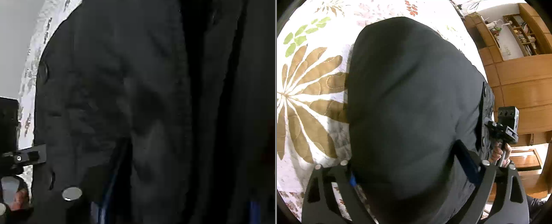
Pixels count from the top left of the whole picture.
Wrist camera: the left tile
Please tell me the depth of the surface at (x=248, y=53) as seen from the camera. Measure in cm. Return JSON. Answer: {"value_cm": 11.6}
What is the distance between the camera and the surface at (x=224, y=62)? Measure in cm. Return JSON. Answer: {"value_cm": 11.6}
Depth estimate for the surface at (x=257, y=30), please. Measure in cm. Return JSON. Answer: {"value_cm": 11.5}
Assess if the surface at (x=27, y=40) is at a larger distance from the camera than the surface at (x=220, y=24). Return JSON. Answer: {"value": true}
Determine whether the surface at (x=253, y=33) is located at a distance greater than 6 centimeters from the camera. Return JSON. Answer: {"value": true}
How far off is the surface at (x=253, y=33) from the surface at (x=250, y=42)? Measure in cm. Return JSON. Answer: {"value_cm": 0.5}
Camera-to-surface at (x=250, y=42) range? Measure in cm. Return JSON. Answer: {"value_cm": 11.6}
